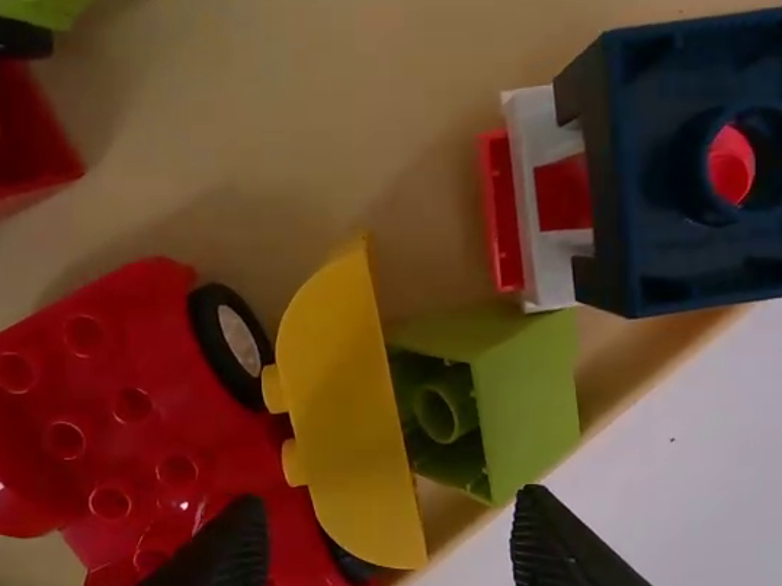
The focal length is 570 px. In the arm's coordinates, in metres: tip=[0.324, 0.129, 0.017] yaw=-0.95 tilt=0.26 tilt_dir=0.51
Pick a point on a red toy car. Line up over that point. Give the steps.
Red toy car: at (132, 413)
Where the gripper would land: (391, 482)
Offset right in the picture ≈ -0.050 m
Offset up in the picture ≈ 0.013 m
Picture right, in the arm's axes = (cos(yaw), sin(yaw)) = (cos(-0.95), sin(-0.95)) = (0.582, -0.813)
Picture up, in the arm's axes = (-sin(yaw), cos(yaw)) = (0.813, 0.582)
Move = offset right · picture right + offset up · picture up = -0.050 · (0.582, -0.813) + 0.013 · (0.813, 0.582) = (-0.019, 0.048) m
Target = tip + move = (0.324, 0.129) + (-0.019, 0.048) = (0.305, 0.177) m
Length of the move = √((-0.019)² + 0.048²) = 0.052 m
Lined up before moving (within 0.02 m)? 0.052 ≥ 0.02, so no
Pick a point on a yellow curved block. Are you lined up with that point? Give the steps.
Yellow curved block: at (351, 426)
Where the gripper would land: (391, 482)
Offset right in the picture ≈ -0.008 m
Offset up in the picture ≈ 0.012 m
Picture right, in the arm's axes = (cos(yaw), sin(yaw)) = (cos(-0.95), sin(-0.95)) = (0.582, -0.813)
Picture up, in the arm's axes = (-sin(yaw), cos(yaw)) = (0.813, 0.582)
Move = offset right · picture right + offset up · picture up = -0.008 · (0.582, -0.813) + 0.012 · (0.813, 0.582) = (0.005, 0.013) m
Target = tip + move = (0.324, 0.129) + (0.005, 0.013) = (0.329, 0.142) m
Length of the move = √(0.005² + 0.013²) = 0.014 m
Lined up (within 0.02 m)? 0.014 < 0.02, so yes
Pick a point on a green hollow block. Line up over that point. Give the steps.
Green hollow block: at (531, 399)
Where the gripper would land: (391, 482)
Offset right in the picture ≈ 0.028 m
Offset up in the picture ≈ 0.015 m
Picture right, in the arm's axes = (cos(yaw), sin(yaw)) = (cos(-0.95), sin(-0.95)) = (0.582, -0.813)
Picture up, in the arm's axes = (-sin(yaw), cos(yaw)) = (0.813, 0.582)
Move = offset right · picture right + offset up · picture up = 0.028 · (0.582, -0.813) + 0.015 · (0.813, 0.582) = (0.028, -0.014) m
Target = tip + move = (0.324, 0.129) + (0.028, -0.014) = (0.352, 0.115) m
Length of the move = √(0.028² + (-0.014)²) = 0.031 m
Lined up before moving (within 0.02 m)? 0.031 ≥ 0.02, so no
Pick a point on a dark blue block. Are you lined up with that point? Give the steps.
Dark blue block: at (618, 179)
Where the gripper would land: (391, 482)
Offset right in the picture ≈ 0.026 m
Offset up in the picture ≈ 0.055 m
Picture right, in the arm's axes = (cos(yaw), sin(yaw)) = (cos(-0.95), sin(-0.95)) = (0.582, -0.813)
Picture up, in the arm's axes = (-sin(yaw), cos(yaw)) = (0.813, 0.582)
Move = offset right · picture right + offset up · picture up = 0.026 · (0.582, -0.813) + 0.055 · (0.813, 0.582) = (0.060, 0.011) m
Target = tip + move = (0.324, 0.129) + (0.060, 0.011) = (0.384, 0.140) m
Length of the move = √(0.060² + 0.011²) = 0.061 m
Lined up (within 0.02 m)? 0.061 ≥ 0.02, so no
